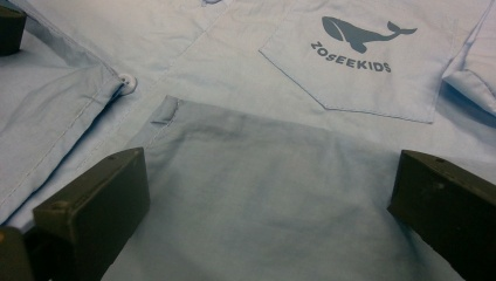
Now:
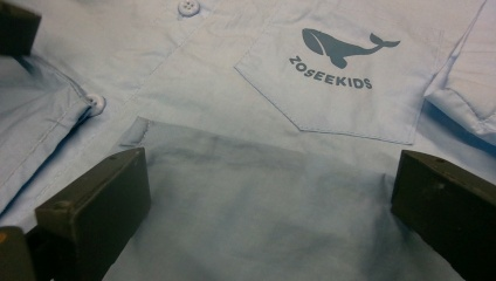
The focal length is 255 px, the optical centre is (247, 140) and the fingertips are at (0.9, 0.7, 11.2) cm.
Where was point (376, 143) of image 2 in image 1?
[398, 121]
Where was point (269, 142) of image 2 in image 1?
[296, 120]
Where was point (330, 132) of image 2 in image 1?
[354, 111]
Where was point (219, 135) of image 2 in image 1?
[247, 113]
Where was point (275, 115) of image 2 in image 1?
[301, 94]
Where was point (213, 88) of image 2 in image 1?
[240, 69]
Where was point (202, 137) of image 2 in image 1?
[231, 116]
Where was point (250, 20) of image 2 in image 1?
[272, 8]
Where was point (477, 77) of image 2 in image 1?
[493, 61]
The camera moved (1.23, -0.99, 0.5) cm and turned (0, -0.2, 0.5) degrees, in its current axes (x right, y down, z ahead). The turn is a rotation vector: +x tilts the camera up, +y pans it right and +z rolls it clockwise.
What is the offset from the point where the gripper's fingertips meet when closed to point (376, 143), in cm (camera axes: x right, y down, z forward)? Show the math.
Same point in image 1: (398, 121)
Lens distortion: small
Without the rotation = (398, 121) rotated by (0, 0.2, -0.5) degrees = (399, 120)
Shift in x = 399 − 376 = 23 px
Pixels from centre = 399 − 247 = 152 px
Depth = (focal length × move right − pixels from centre × move ahead) ÷ shift = (255 × 1.23 − 152 × 0.5) ÷ 23 = (313.65 − 76) ÷ 23 = 237.65 ÷ 23 = 10.3 cm
Right of the camera = (x − centre x) × depth ÷ focal length = (376 − 247) × 10.3 ÷ 255 = 5.2 cm
Down from the camera = (y − centre y) × depth ÷ focal length = (143 − 140) × 10.3 ÷ 255 = 0.1 cm
Offset = (right, down, depth) − fingertips = (5.2, 0.1, 10.3) − (0.9, 0.7, 11.2) = (4.3, -0.6, -0.9) cm
Between the fingers? maybe
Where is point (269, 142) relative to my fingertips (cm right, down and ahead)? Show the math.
Same point in image 1: (296, 120)
Lens distortion: small
Without the rotation = (296, 120) rotated by (0, 0.2, -0.5) degrees = (297, 120)
Shift in x = 297 − 269 = 28 px
Pixels from centre = 297 − 247 = 50 px
Depth = (focal length × move right − pixels from centre × move ahead) ÷ shift = (255 × 1.23 − 50 × 0.5) ÷ 28 = (313.65 − 25) ÷ 28 = 288.65 ÷ 28 = 10.3 cm
Right of the camera = (x − centre x) × depth ÷ focal length = (269 − 247) × 10.3 ÷ 255 = 0.9 cm
Down from the camera = (y − centre y) × depth ÷ focal length = (142 − 140) × 10.3 ÷ 255 = 0.1 cm
Offset = (right, down, depth) − fingertips = (0.9, 0.1, 10.3) − (0.9, 0.7, 11.2) = (0.0, -0.6, -0.9) cm
Between the fingers? yes
